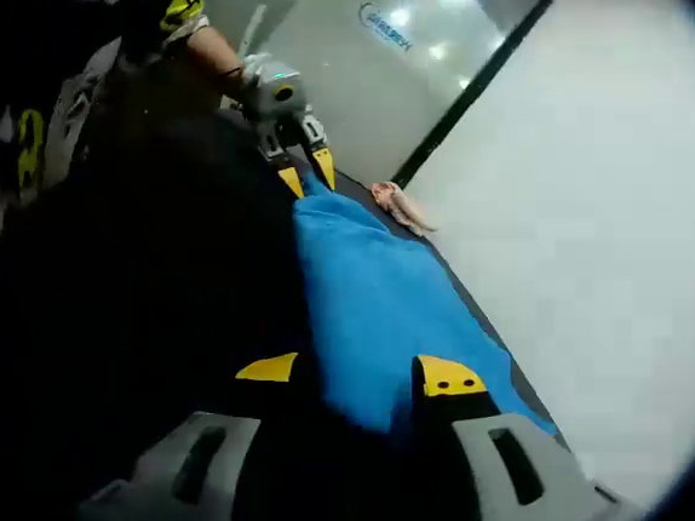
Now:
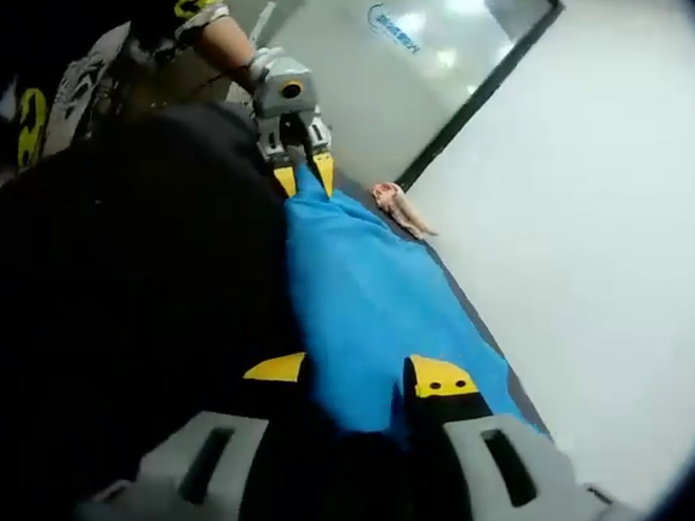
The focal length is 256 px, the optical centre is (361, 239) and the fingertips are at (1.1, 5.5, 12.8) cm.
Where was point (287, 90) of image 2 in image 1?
[280, 94]
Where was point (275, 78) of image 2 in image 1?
[267, 83]
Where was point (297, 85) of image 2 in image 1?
[289, 88]
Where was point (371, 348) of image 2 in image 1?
[378, 347]
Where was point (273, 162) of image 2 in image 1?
[276, 164]
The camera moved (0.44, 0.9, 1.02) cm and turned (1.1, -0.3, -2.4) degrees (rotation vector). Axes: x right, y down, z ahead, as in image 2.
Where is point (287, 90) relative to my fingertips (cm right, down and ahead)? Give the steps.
Same point in image 1: (280, 94)
Lens distortion: too large to triangulate
Depth by eye ≈ 24.3 cm
Right of the camera ≈ -8.3 cm
Down from the camera ≈ -16.8 cm
Offset = (right, down, depth) - fingertips = (-8.3, -16.8, 24.3) - (1.1, 5.5, 12.8) = (-9.4, -22.3, 11.5) cm
If I closed now, would that point be between the fingertips? no
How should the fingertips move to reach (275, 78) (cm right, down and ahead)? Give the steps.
Same point in image 1: (267, 83)
Lens distortion: too large to triangulate
Depth by eye ≈ 22.3 cm
Right of the camera ≈ -9.2 cm
Down from the camera ≈ -17.4 cm
Offset = (right, down, depth) - fingertips = (-9.2, -17.4, 22.3) - (1.1, 5.5, 12.8) = (-10.3, -22.9, 9.5) cm
If I closed now, would that point be between the fingertips? no
